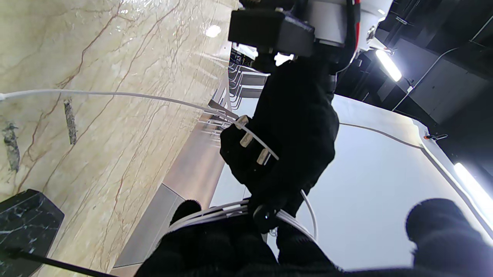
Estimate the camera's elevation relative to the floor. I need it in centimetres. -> 16.9 cm.
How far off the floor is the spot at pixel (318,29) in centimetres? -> 19.5 cm.
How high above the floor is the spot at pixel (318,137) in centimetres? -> 22.1 cm.
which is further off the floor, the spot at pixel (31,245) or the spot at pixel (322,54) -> The spot at pixel (322,54).
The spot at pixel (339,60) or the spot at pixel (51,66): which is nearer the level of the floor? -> The spot at pixel (51,66).
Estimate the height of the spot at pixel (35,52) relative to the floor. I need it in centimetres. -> 0.0 cm.
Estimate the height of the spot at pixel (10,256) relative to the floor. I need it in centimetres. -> 1.6 cm.
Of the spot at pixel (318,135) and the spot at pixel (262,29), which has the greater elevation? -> The spot at pixel (318,135).
